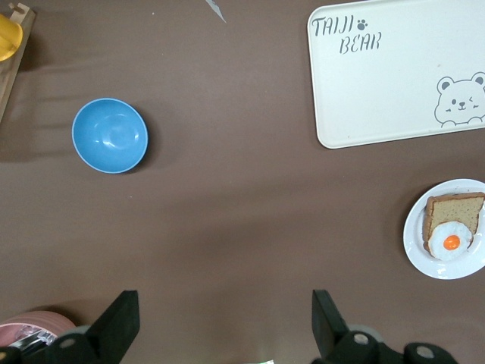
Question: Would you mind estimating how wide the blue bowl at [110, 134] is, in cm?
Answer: 13.4 centimetres.

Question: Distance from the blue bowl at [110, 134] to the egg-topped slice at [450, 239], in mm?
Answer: 727 millimetres.

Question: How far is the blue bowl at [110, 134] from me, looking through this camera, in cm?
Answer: 56.6 centimetres.

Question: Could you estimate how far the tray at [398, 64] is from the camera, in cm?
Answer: 57.1 centimetres.

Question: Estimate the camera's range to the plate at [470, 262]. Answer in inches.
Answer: 25.2 inches.

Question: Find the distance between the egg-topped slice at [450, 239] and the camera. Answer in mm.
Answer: 612 millimetres.

